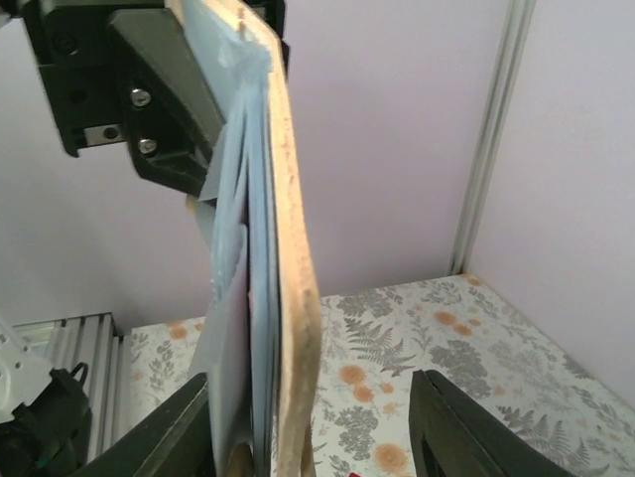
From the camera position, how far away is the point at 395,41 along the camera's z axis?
0.689 metres

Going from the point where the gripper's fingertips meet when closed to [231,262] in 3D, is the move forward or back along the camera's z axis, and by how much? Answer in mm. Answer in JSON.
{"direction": "back", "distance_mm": 23}

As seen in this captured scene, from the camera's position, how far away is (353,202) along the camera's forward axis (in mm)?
809

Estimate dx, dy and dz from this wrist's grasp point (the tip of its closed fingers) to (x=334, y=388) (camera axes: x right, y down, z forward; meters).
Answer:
(0.025, 0.190, 0.544)

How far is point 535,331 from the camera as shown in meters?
0.782

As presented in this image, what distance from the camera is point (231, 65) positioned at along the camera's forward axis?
111mm

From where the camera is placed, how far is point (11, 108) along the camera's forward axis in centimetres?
56.1

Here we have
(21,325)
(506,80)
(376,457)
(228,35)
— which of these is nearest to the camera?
(228,35)

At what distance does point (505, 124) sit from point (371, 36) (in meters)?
0.316

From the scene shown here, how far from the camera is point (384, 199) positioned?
830mm

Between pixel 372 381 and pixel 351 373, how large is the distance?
1.38 inches

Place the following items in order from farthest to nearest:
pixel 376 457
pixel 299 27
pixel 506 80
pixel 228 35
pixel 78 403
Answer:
pixel 506 80 > pixel 299 27 > pixel 376 457 > pixel 78 403 > pixel 228 35

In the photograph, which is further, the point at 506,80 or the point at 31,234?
the point at 506,80

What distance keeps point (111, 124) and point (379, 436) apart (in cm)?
52.9

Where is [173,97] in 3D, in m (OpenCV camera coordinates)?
(-0.046, -0.045, 0.135)

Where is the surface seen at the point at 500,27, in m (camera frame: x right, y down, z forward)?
(0.317, -0.365, 0.737)

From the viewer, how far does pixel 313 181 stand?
762 mm

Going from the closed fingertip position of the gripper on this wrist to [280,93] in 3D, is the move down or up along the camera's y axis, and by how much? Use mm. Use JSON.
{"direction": "up", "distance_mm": 61}

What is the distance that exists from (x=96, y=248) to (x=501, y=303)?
2.478 ft

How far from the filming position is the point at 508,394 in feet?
2.117

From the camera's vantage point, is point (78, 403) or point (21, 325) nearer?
point (78, 403)

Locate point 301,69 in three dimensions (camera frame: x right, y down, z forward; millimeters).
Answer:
(-25, -262, 662)

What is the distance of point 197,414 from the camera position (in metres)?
0.074

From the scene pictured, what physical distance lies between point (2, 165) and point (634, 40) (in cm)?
88.1

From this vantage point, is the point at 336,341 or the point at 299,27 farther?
the point at 336,341

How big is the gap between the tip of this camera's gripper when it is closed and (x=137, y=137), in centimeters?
12.5

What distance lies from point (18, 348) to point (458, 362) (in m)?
0.609
